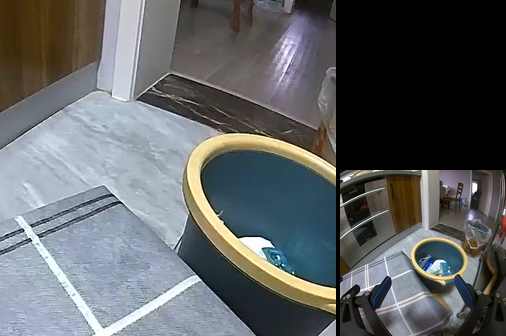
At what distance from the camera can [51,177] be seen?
0.786m

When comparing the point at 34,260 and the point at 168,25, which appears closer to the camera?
the point at 34,260

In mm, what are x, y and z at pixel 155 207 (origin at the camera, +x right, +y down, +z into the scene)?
(-25, 77, 773)

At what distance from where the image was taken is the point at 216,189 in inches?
20.09

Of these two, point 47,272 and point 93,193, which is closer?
point 47,272

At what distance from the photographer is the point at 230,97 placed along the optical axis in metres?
1.295

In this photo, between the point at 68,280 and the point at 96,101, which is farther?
the point at 96,101

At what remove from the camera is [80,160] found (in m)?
0.850

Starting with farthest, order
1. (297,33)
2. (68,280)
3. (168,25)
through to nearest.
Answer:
(297,33) > (168,25) > (68,280)

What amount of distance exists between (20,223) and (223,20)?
7.121 ft

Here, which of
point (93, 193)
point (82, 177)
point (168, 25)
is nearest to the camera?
point (93, 193)

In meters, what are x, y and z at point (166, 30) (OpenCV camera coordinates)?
(0.009, -0.429, 1.188)

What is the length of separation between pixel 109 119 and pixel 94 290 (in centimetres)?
74.7

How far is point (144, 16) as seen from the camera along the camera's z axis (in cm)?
100.3

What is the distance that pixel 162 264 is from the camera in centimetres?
34.9

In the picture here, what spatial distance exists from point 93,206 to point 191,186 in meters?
0.101

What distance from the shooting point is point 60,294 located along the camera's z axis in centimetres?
30.2

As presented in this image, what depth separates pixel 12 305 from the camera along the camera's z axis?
283mm

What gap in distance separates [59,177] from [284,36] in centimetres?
200.8

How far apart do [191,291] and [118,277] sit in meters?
0.065

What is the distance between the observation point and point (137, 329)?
0.292 m

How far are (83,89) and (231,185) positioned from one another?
68.8cm

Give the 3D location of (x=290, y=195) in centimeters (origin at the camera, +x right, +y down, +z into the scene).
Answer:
(17.2, 3.2, 53.5)
